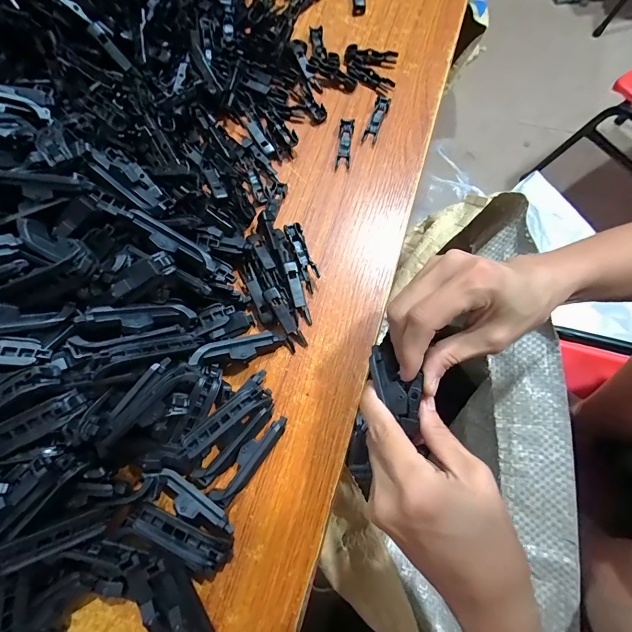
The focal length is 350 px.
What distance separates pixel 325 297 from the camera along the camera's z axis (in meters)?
0.301

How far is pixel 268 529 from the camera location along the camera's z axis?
251 millimetres

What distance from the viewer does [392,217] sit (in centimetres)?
32.2

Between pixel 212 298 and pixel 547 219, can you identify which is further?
pixel 547 219

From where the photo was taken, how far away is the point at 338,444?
0.264 meters

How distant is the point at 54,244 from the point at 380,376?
0.758ft

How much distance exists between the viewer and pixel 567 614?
0.255 meters

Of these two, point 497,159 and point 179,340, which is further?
point 497,159

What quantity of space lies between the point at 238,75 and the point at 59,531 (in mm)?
410

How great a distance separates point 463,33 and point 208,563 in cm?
112.4

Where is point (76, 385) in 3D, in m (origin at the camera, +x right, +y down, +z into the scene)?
(-0.155, 0.045, 0.228)

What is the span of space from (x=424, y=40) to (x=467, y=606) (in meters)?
0.486

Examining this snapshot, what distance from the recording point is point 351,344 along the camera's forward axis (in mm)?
288

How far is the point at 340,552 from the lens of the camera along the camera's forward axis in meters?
0.322

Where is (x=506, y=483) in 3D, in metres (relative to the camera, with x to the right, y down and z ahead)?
(0.153, 0.135, 0.283)

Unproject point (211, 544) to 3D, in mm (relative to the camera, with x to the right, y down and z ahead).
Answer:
(-71, 155, 239)

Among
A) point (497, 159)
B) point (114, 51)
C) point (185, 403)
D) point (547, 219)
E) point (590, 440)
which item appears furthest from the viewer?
point (497, 159)

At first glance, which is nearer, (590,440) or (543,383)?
(543,383)

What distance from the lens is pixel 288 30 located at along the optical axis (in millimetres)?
353

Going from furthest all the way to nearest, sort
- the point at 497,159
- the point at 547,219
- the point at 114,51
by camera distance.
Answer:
the point at 497,159 → the point at 547,219 → the point at 114,51

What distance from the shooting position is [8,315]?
221 mm

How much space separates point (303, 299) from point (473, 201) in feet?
0.624

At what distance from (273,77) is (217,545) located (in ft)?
1.388
